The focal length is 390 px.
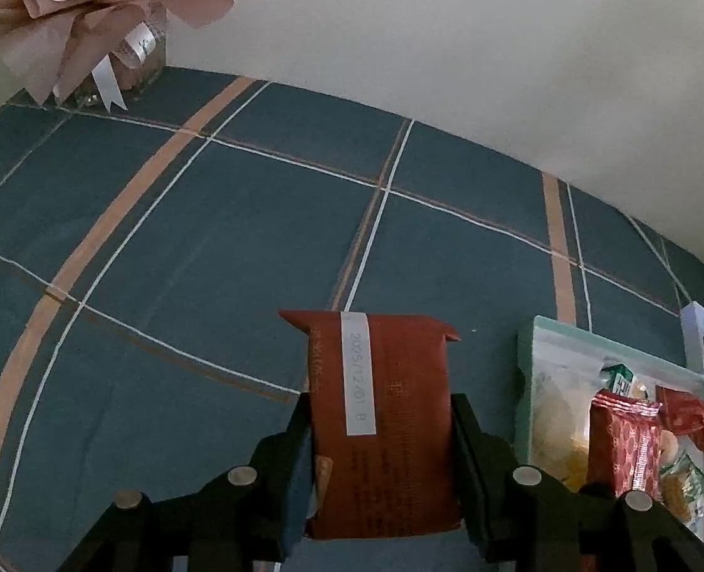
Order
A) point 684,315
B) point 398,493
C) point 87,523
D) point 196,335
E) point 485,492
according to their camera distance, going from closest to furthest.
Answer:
point 485,492 → point 398,493 → point 87,523 → point 196,335 → point 684,315

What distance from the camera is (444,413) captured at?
0.099 metres

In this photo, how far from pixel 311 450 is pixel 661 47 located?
21.17 inches

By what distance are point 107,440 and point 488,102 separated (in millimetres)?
524

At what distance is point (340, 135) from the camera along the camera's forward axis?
1.374 ft

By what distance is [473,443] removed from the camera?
8.7 centimetres

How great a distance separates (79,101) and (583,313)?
679 mm

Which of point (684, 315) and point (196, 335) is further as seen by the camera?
point (684, 315)

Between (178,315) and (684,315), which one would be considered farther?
(684,315)

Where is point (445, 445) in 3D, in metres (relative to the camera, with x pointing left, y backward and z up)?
(-0.025, -0.095, -0.043)

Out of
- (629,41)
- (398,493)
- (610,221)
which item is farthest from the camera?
(610,221)

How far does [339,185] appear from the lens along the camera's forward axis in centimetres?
37.1

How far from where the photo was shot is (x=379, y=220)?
0.353 m

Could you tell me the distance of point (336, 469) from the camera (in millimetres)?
93

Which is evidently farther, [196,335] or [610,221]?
[610,221]

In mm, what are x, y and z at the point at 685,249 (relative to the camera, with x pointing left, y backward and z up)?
(-576, -479, 73)

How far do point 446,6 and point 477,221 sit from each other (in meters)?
0.259

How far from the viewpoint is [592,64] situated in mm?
339

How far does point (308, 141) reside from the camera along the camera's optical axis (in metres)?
0.402

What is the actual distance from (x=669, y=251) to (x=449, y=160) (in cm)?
40.5

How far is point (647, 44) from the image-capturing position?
0.938ft

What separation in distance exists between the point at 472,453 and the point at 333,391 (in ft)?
0.132

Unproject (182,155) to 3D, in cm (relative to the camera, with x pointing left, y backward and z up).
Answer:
(17.8, -35.7, 13.7)
